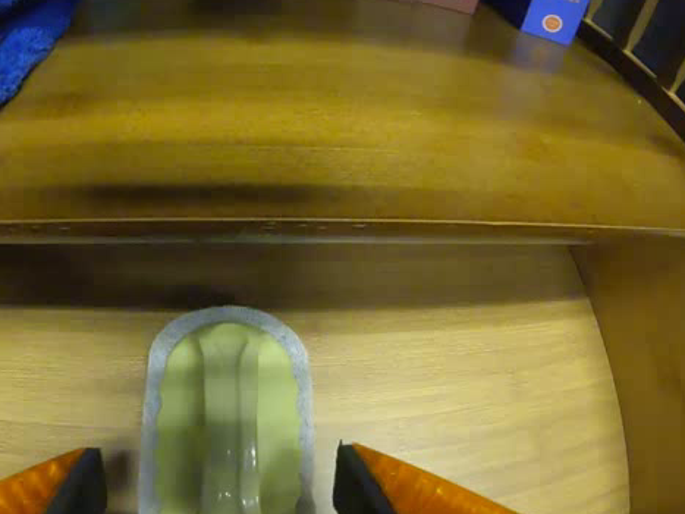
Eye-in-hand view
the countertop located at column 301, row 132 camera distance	0.154 meters
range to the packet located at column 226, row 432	0.180 meters
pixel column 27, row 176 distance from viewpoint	0.123 meters
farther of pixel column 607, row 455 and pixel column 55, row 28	pixel column 607, row 455
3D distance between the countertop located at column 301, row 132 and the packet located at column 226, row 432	0.136 meters
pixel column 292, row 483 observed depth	0.180 meters
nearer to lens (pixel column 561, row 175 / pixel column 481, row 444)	pixel column 561, row 175
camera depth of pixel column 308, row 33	0.202 meters
